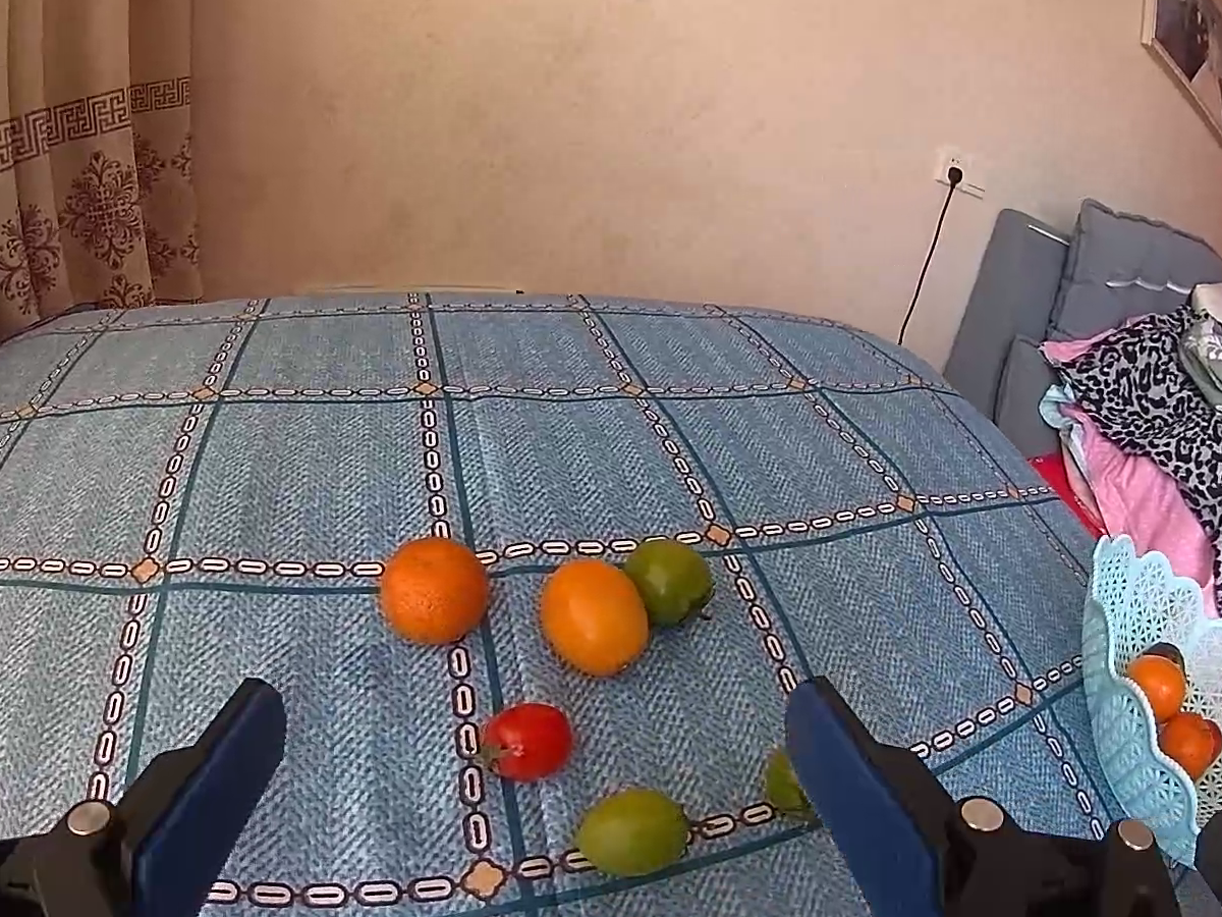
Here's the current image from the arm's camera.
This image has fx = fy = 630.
Estimate the red tomato's real width, not how big it looks in the image.
A: 2.7 cm B: 15.2 cm C: 8.5 cm D: 4.8 cm
A
Estimate the camera's range to the blue checked bedspread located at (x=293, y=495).
A: 42.3 cm B: 16.8 cm C: 26.7 cm D: 67.1 cm
C
